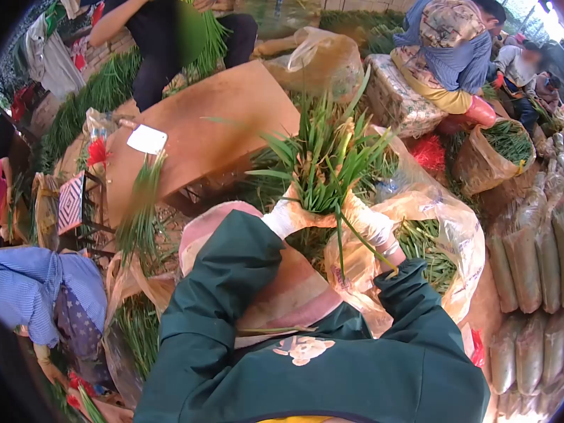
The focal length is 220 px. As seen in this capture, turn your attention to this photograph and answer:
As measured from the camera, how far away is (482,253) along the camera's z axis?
42.5 centimetres

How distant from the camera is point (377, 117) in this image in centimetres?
105.2

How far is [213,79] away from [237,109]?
0.21m

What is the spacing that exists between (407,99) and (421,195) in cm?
63.7

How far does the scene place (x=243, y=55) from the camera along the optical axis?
0.83 meters

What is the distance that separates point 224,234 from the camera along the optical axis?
0.37m

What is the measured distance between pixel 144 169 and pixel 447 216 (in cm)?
84.3

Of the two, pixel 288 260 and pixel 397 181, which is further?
pixel 397 181

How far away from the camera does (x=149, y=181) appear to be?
0.52m

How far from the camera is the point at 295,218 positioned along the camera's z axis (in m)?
0.39

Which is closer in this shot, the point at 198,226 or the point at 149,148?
the point at 198,226

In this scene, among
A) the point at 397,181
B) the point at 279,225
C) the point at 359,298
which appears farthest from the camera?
the point at 397,181

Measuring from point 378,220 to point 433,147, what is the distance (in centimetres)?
94.8

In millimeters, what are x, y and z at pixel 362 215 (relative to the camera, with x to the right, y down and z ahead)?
(143, 7, 370)

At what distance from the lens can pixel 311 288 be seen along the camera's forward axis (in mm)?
438

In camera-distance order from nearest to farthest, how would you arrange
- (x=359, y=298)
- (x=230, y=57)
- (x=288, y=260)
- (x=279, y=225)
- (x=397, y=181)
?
(x=279, y=225)
(x=288, y=260)
(x=359, y=298)
(x=397, y=181)
(x=230, y=57)

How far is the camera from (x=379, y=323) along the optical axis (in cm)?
56.5

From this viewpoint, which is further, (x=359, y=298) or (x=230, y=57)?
(x=230, y=57)

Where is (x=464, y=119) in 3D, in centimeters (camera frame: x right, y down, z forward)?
(95.0, -48.5, 74.9)

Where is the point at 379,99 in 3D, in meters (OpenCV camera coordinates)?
(0.510, -0.595, 0.946)

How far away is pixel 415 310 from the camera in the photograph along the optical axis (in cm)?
30.2

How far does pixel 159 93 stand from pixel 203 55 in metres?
0.27

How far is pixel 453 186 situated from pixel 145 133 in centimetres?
144.9
